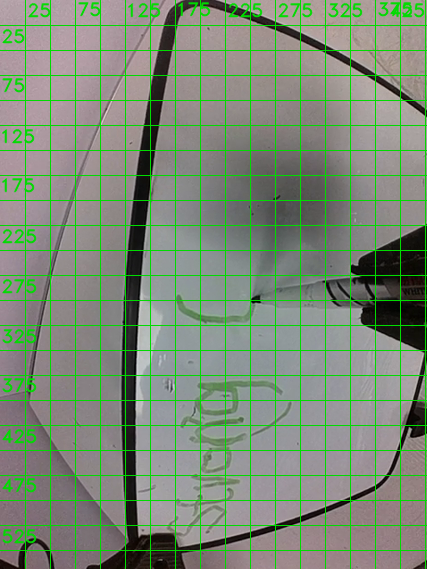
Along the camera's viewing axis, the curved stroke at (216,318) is 5.1 inches out.
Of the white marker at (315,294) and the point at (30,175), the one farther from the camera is the point at (30,175).
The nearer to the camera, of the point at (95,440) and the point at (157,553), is the point at (157,553).
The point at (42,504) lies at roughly 18.1 inches from the camera.
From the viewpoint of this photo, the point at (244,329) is 5.3 inches away.
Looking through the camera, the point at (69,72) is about 15.7 inches away.
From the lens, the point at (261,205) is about 5.2 inches away.
